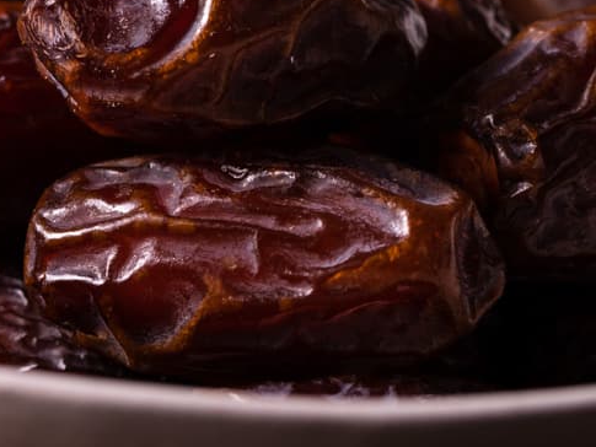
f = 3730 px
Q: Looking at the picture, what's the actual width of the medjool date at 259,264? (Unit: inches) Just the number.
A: 0.7
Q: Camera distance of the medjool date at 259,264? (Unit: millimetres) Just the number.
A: 322
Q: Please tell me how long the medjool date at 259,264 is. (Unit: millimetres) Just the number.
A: 41
